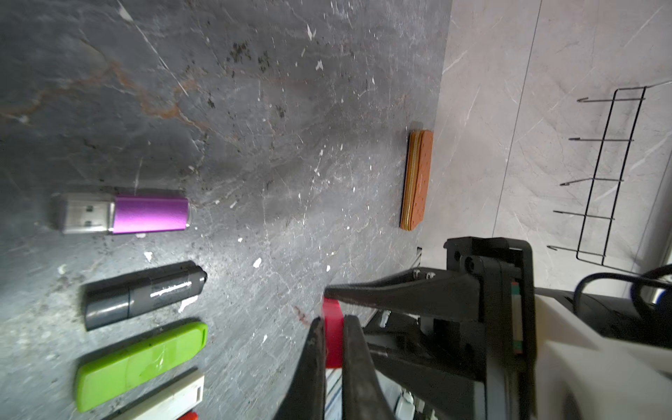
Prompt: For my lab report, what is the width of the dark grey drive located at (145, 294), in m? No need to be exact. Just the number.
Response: 0.02

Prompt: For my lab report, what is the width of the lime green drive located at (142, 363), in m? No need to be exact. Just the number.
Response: 0.02

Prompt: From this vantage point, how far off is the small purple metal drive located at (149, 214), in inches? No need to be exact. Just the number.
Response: 5

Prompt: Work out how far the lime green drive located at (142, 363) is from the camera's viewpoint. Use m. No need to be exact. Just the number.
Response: 0.12

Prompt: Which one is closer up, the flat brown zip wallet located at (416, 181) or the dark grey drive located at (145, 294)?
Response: dark grey drive

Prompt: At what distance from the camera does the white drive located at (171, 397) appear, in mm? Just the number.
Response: 140

